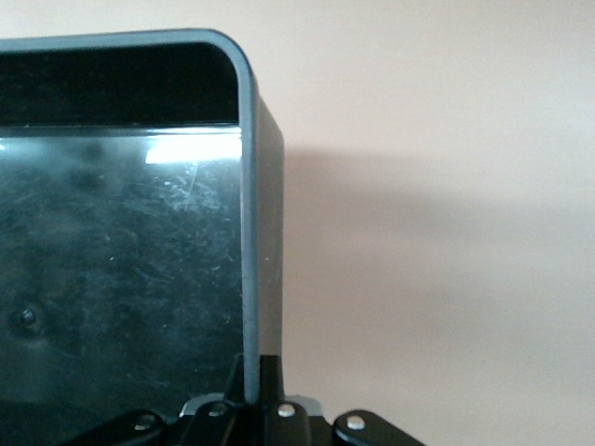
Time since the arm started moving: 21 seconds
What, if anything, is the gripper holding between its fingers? The gripper does not appear to be holding anything, though its fingers are over the edge of a dark container.
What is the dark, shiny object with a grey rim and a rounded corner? A dark plastic bin or tray
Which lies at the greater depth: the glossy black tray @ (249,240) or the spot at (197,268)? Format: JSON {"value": "spot at (197,268)"}
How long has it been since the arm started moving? It has been 21 seconds since the arm started moving.
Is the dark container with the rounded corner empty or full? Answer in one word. Empty
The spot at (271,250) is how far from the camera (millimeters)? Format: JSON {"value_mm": 167}
